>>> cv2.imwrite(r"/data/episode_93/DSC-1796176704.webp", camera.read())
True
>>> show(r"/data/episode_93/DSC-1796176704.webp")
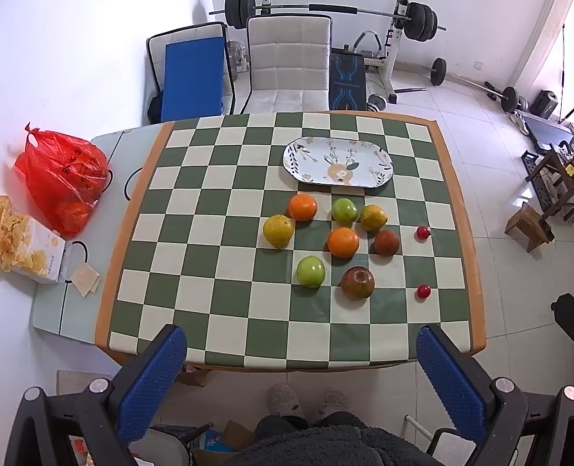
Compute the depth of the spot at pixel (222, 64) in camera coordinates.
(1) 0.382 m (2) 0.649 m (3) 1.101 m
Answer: 3
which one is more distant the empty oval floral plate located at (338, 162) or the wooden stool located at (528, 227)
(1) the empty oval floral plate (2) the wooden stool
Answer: 2
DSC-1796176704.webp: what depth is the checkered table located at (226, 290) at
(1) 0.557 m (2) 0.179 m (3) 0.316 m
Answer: 1
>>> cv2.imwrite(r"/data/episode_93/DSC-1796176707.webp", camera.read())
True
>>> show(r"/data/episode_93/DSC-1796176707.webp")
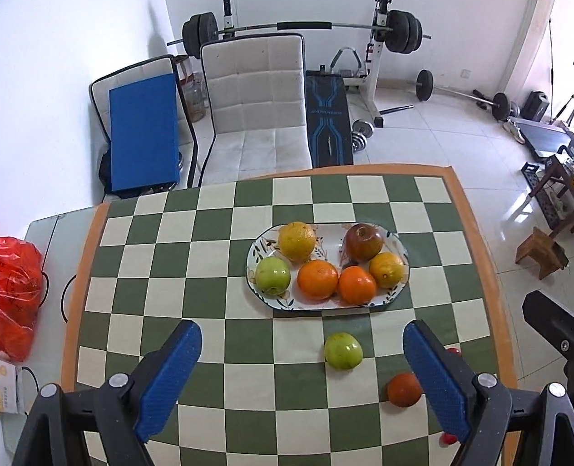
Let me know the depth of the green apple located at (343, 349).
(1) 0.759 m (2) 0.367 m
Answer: 2
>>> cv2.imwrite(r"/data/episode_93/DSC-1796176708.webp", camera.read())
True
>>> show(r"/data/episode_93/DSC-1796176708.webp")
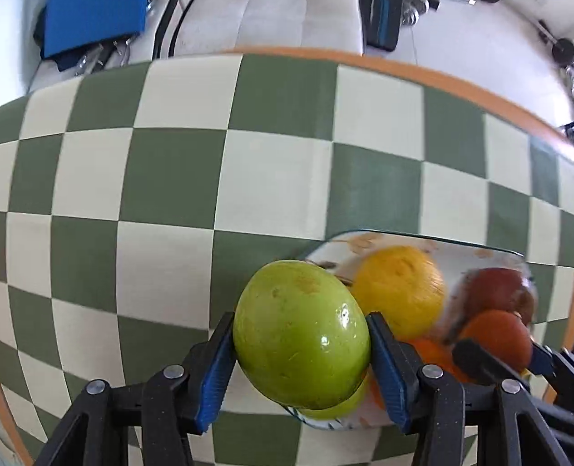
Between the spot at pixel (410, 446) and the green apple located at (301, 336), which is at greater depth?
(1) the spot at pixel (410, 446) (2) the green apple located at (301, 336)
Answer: 1
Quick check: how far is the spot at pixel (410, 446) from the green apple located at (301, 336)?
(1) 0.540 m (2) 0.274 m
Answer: 2
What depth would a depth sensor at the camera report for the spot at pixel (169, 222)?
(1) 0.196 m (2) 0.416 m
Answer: 1
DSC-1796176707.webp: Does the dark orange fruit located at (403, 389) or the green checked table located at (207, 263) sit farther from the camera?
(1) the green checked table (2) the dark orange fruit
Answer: 1
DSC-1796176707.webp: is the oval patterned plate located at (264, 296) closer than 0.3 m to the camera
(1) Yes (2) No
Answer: 2
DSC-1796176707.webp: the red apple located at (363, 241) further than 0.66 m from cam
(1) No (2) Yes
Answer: 1
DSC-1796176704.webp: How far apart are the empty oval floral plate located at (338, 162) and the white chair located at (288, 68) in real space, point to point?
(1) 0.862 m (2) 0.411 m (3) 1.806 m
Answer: 1
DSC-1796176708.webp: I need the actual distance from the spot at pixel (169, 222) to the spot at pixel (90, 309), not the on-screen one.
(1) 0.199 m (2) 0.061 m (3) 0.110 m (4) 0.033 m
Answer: 3
